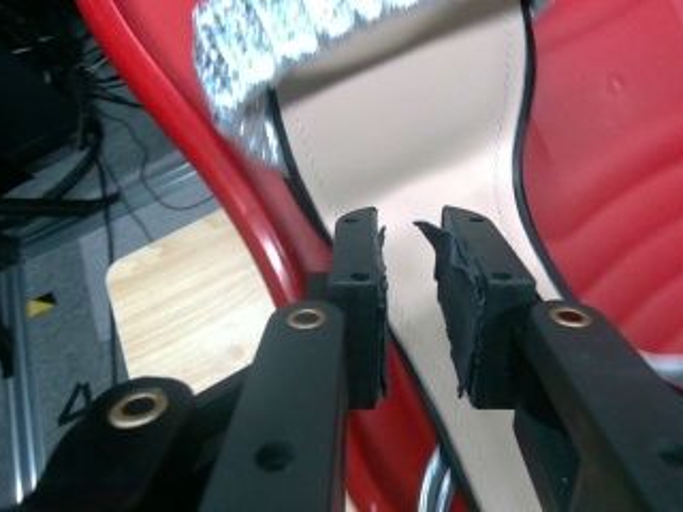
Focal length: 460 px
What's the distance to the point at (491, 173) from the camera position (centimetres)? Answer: 12.7
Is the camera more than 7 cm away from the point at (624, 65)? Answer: Yep
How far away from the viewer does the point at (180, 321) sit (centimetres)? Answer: 56.0
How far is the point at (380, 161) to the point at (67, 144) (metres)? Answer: 1.723
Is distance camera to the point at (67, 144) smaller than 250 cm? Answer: Yep
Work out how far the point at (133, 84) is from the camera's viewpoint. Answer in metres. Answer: 0.146
